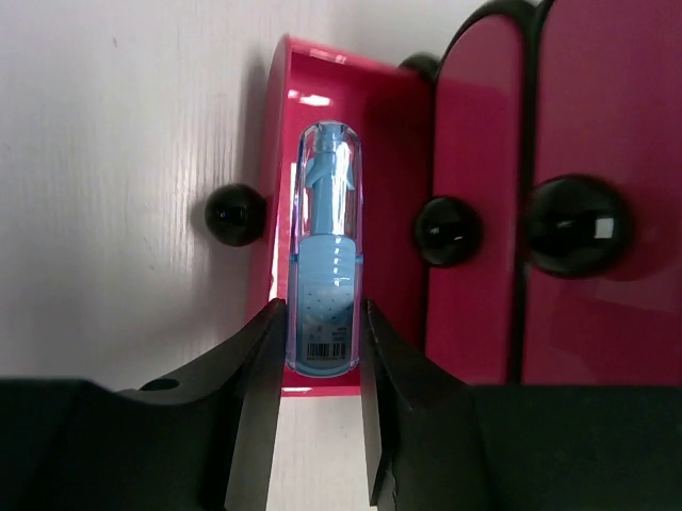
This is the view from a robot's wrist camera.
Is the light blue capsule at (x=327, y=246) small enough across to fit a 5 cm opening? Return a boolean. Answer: True
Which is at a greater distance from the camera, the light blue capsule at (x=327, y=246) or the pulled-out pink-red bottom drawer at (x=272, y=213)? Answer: pulled-out pink-red bottom drawer
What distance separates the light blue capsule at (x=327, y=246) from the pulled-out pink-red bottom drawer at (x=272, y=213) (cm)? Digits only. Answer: 6
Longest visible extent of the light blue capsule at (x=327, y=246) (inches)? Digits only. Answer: 4
